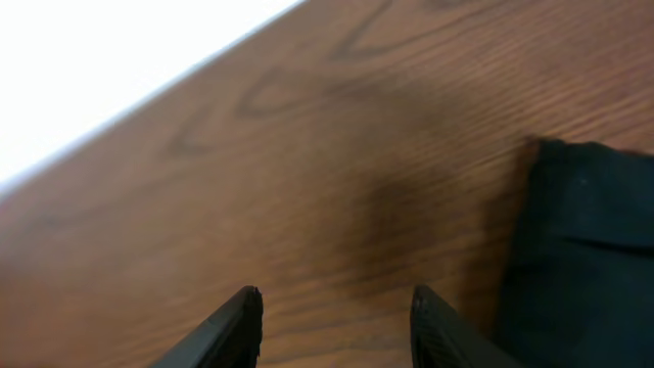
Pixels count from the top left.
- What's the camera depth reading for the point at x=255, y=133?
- 304 millimetres
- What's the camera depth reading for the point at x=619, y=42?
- 216 millimetres
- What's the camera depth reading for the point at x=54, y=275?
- 328 millimetres
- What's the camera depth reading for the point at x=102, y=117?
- 407 millimetres
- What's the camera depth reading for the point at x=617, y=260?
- 170 millimetres
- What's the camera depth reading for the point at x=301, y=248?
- 243 millimetres
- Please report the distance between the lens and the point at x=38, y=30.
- 312 millimetres
